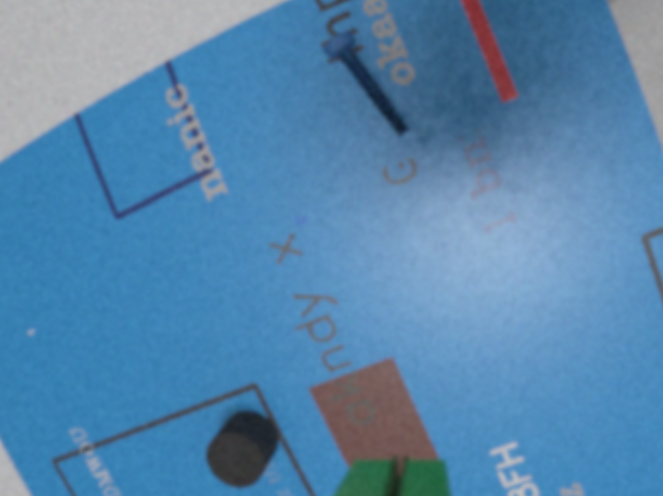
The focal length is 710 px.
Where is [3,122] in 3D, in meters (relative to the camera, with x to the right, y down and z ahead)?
(-0.191, -0.073, 0.380)

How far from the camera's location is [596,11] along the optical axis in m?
0.30

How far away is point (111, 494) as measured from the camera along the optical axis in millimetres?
409

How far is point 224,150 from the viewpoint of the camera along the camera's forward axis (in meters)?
0.35

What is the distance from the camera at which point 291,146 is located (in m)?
0.35

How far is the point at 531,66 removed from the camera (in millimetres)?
316

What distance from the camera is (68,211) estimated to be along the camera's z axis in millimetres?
379

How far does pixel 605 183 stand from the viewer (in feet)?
1.04

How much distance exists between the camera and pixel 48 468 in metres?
0.42
